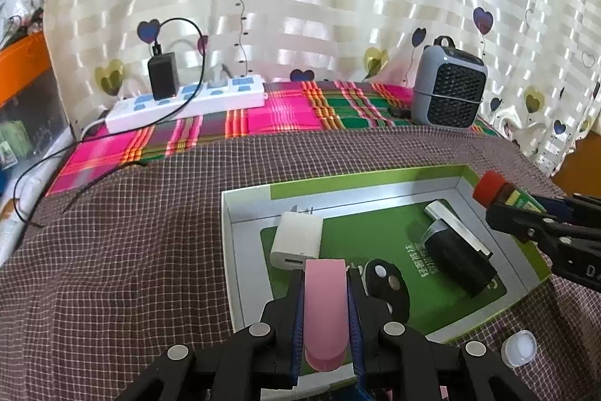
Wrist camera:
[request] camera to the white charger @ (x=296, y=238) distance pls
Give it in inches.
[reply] 7.2in
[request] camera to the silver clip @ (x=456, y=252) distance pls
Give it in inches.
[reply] 7.0in
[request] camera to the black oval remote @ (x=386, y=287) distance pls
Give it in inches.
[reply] 6.2in
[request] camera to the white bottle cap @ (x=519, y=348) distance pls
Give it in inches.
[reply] 5.3in
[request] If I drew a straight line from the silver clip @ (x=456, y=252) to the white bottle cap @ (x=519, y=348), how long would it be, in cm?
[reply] 9.3cm
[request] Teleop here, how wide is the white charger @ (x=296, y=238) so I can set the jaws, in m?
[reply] 0.032m
